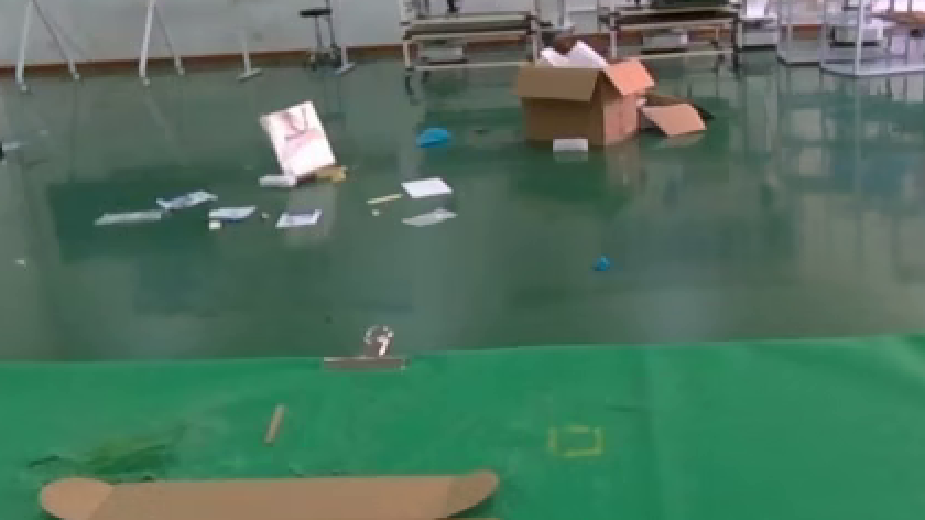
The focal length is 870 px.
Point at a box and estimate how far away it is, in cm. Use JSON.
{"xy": [571, 102], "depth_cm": 427.1}
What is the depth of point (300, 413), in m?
0.684
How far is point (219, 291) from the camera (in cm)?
299.5
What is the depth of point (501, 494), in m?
0.574
